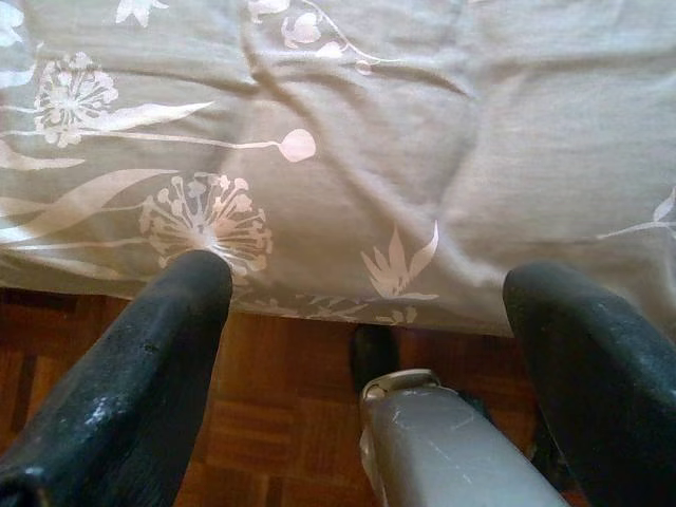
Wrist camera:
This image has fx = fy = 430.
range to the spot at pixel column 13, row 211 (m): 0.26
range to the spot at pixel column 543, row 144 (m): 0.24
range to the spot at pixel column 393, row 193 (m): 0.24
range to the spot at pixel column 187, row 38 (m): 0.25
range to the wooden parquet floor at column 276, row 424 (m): 0.68
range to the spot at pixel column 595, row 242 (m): 0.24
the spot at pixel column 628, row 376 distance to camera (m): 0.06
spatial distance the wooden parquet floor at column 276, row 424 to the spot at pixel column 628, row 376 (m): 0.68
